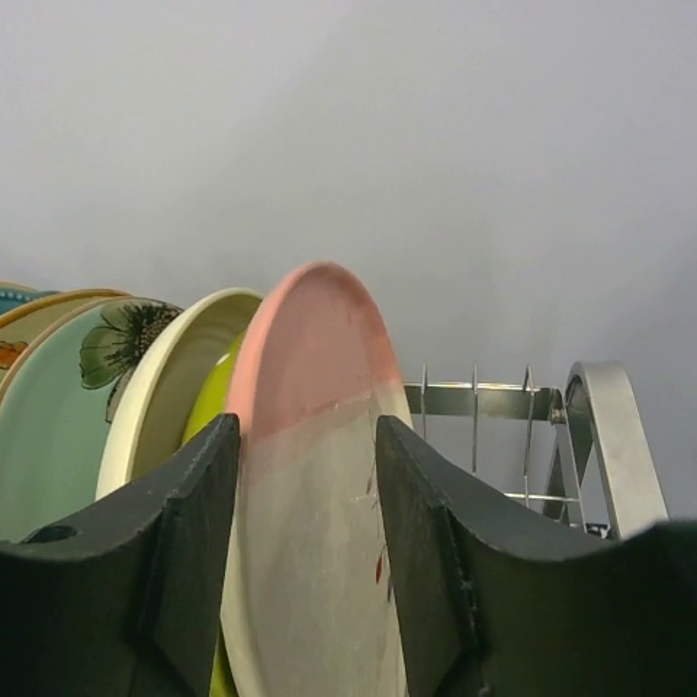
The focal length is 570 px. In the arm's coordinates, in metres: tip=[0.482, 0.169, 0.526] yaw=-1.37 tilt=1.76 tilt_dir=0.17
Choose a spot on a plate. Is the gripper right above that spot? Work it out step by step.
Plate: at (311, 628)
Spot straight below the gripper: (351, 611)
Gap right in the picture: about -0.012 m
Gap up in the picture: about -0.014 m
Picture right, in the arm's axes = (cos(yaw), sin(yaw)) = (cos(-1.37), sin(-1.37)) = (0.199, -0.980)
Picture up, in the arm's axes = (-sin(yaw), cos(yaw)) = (0.980, 0.199)
Move = gap right * picture right + gap up * picture up = -0.012 * (0.199, -0.980) + (-0.014) * (0.980, 0.199) = (-0.016, 0.009) m
Target = tip + move = (0.482, 0.169) + (-0.016, 0.009) = (0.466, 0.178) m
Length of the move = sqrt((-0.016)^2 + 0.009^2) = 0.018 m
Lined up (within 0.02 m)? 0.018 < 0.02, so yes
